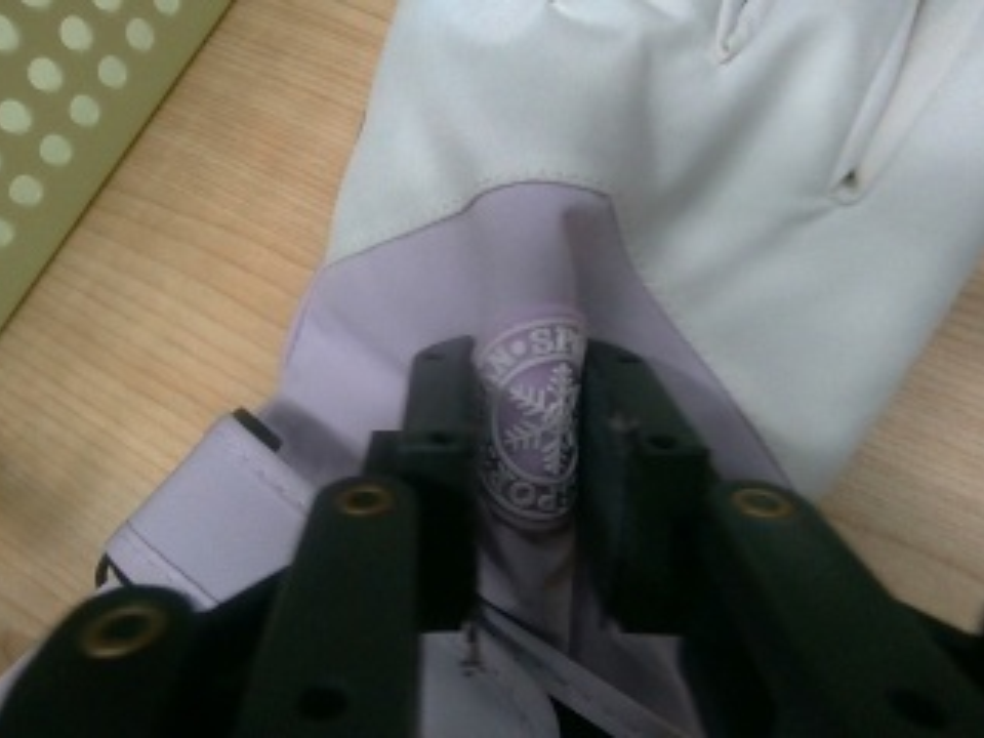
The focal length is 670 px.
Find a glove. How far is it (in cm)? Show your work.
Location: (690, 179)
Edge pixels: (357, 150), (869, 426)
Span in the image = √((869 - 357)² + (426 - 150)²) = 582 px
Real span ≈ 10.4 cm
Depth = focal length × real span / span in the image = 670 × 10.4 / 582 = 12.0 cm
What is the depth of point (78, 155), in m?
0.206
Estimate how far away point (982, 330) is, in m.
0.147
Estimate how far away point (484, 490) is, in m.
0.094
